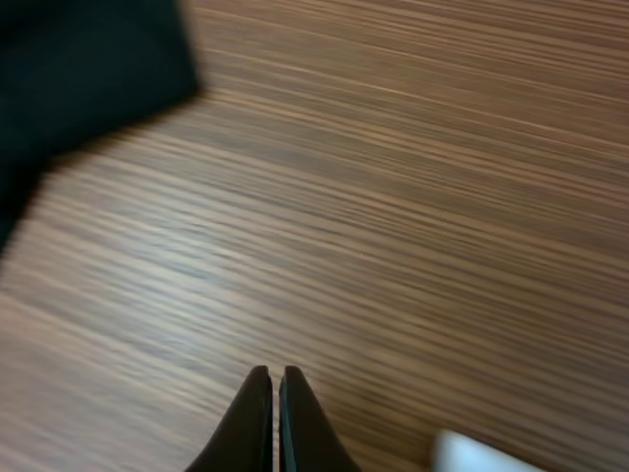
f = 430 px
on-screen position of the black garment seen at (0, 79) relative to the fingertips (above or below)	above
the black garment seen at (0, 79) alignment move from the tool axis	104 millimetres to the left / 56 millimetres up
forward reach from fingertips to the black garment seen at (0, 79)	97 millimetres
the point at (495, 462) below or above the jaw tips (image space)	below
